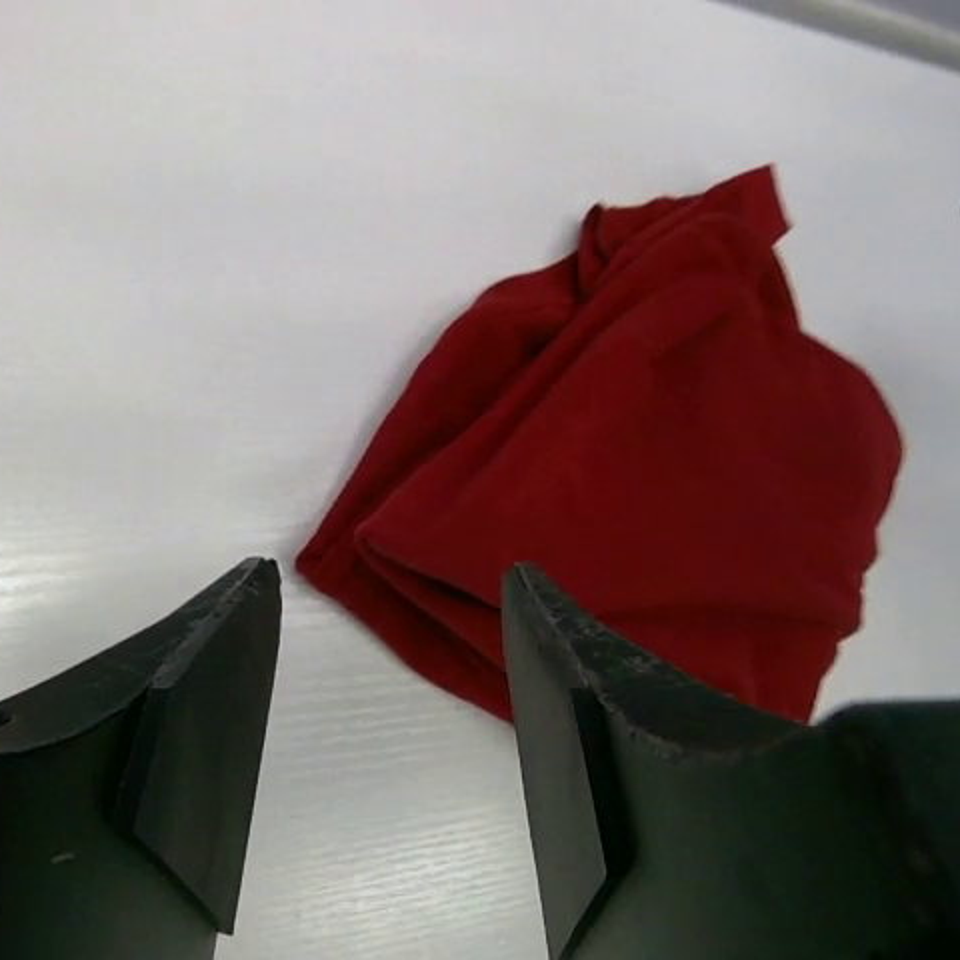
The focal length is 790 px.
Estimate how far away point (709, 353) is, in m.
0.296
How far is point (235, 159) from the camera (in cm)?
27.9
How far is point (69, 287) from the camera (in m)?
0.250
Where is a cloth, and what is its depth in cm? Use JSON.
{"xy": [629, 425], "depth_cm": 26.4}
